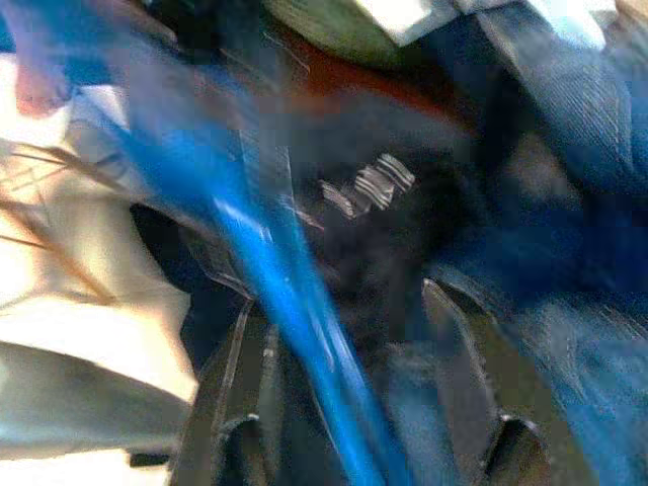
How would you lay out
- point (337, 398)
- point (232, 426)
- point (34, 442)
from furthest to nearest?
point (34, 442) > point (337, 398) > point (232, 426)

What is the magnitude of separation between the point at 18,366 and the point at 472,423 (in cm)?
40.5

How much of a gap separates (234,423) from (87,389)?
40.7 cm

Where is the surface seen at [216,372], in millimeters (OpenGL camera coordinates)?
(-20, -25, -76)

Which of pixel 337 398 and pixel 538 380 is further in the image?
pixel 337 398

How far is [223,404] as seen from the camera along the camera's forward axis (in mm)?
70

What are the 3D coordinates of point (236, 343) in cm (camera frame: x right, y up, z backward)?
(-1.7, -2.1, -8.1)

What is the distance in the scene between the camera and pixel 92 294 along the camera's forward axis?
2.873 ft

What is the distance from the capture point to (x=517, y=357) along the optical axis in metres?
0.077

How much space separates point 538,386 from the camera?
0.236 feet

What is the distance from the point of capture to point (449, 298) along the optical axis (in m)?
0.096

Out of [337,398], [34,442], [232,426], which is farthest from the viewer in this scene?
[34,442]

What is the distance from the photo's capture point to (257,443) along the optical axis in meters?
0.068

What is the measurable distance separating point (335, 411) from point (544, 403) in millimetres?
49

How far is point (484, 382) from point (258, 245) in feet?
0.176

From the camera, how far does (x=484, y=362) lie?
3.01 inches

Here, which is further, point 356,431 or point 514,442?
point 356,431

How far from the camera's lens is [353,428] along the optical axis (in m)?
0.103

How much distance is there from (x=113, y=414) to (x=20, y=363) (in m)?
0.104

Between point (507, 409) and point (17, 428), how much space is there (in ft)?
1.347

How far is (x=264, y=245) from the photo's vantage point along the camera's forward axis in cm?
9.3

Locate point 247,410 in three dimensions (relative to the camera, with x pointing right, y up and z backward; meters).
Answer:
(-0.013, -0.029, -0.068)
